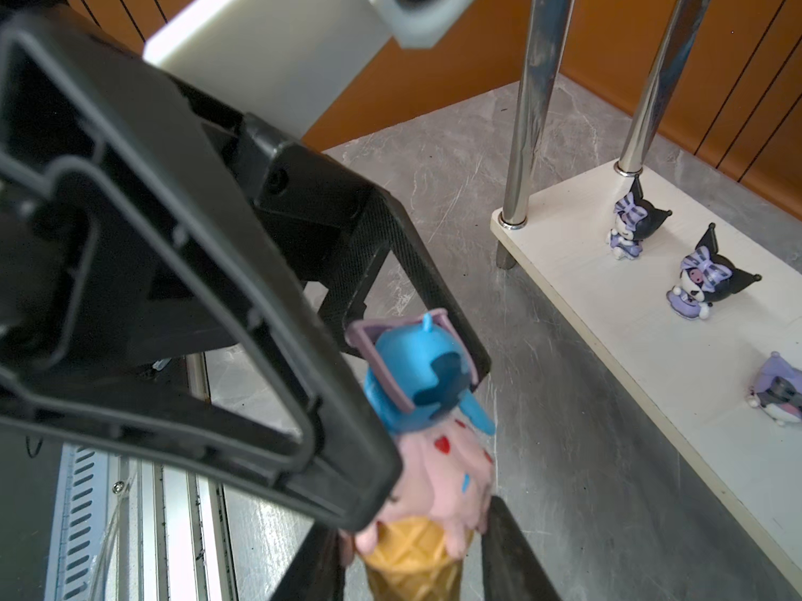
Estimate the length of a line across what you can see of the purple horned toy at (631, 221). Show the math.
True size ≈ 3.8 cm
Edges: (614, 207), (649, 235)
Apparent size = √((649 − 614)² + (235 − 207)²) = 45 px
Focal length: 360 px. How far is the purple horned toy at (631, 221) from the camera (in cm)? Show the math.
Depth = focal length × true size ÷ apparent size = 360 × 3.8 ÷ 45 = 30.4 cm
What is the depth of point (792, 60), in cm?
42.1
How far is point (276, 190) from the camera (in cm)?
10.8
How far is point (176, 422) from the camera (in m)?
0.061
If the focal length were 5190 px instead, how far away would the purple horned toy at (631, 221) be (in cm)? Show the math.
Depth = focal length × true size ÷ apparent size = 5190 × 3.8 ÷ 45 = 438.3 cm
